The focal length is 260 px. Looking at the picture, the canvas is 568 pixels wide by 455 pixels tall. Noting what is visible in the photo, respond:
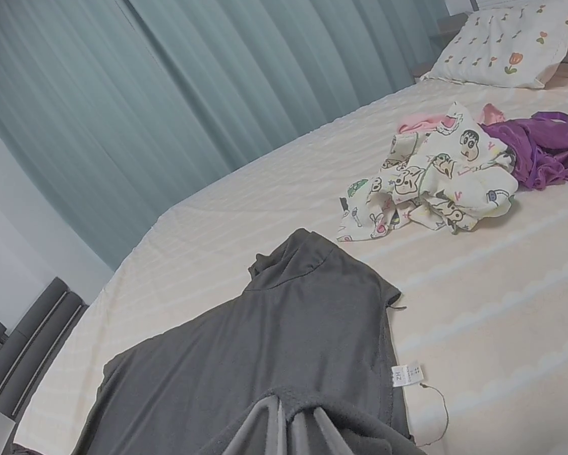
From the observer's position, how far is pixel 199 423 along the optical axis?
263 millimetres

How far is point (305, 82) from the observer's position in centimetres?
143.4

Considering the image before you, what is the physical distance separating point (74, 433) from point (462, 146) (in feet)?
2.862

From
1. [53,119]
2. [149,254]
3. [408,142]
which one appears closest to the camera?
[408,142]

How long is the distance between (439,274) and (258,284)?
0.282 metres

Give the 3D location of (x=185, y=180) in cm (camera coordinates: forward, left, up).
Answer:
(181.6, 70.1, 34.7)

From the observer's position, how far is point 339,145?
86.2 centimetres

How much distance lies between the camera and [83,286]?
2.024 metres

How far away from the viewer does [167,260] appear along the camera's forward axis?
82.0 cm

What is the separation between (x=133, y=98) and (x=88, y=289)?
1.748 meters

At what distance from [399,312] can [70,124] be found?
2366mm

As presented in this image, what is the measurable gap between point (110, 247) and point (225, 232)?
211.8 cm

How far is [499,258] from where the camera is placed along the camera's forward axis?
0.257 metres

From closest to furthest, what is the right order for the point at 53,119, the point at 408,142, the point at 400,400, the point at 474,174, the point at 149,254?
1. the point at 400,400
2. the point at 474,174
3. the point at 408,142
4. the point at 149,254
5. the point at 53,119

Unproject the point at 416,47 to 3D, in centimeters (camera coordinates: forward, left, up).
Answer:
(131.9, -78.3, 109.2)

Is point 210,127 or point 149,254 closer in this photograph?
point 149,254

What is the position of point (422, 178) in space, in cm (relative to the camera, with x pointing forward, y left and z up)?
(34.2, -19.2, 7.2)

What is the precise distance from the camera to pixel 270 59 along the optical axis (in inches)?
54.29

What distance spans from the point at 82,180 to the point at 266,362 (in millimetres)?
2336

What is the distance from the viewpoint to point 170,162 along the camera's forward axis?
174.8 cm

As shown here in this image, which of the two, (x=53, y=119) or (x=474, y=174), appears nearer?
(x=474, y=174)

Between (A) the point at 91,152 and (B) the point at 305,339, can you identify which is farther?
(A) the point at 91,152

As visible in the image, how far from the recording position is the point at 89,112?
1557 mm
